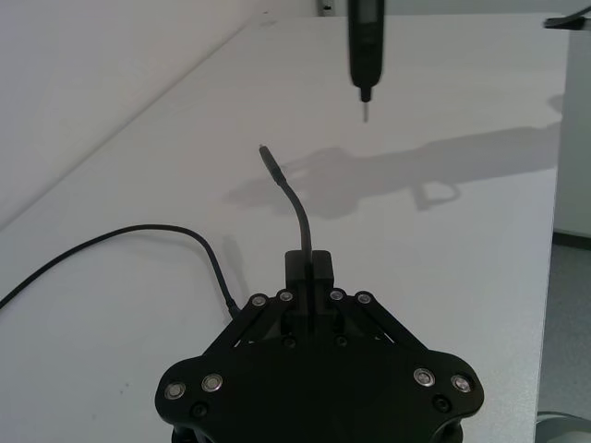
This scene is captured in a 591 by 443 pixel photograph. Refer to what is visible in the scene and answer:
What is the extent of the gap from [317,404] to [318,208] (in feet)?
0.83

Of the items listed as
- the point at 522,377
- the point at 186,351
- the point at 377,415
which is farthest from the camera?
the point at 186,351

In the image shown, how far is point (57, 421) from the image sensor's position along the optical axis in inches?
9.61

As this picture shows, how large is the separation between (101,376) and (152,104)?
1.382ft

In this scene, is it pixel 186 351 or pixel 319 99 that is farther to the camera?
pixel 319 99

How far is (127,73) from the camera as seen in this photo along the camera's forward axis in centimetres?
50.7

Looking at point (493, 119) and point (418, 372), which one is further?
point (493, 119)

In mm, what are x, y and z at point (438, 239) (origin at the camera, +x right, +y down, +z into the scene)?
(116, 13, 294)

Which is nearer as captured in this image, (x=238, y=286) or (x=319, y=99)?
(x=238, y=286)

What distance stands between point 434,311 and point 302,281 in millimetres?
139

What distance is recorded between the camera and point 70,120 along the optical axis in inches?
17.61

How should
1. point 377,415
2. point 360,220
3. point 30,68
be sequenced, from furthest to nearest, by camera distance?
1. point 30,68
2. point 360,220
3. point 377,415

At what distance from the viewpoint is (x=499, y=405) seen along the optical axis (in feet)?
0.67

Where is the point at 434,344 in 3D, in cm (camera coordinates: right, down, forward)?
(9.1, 7.9, 23.5)

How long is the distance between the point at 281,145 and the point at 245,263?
168mm

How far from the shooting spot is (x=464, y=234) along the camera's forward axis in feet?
0.96

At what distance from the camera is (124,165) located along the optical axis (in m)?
0.44

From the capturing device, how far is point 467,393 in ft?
0.32

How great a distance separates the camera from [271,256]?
12.14 inches

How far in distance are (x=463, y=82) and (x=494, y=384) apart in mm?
386

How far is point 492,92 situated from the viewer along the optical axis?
0.44m

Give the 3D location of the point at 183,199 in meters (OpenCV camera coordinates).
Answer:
(-0.115, -0.024, 0.376)

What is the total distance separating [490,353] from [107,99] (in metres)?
0.52
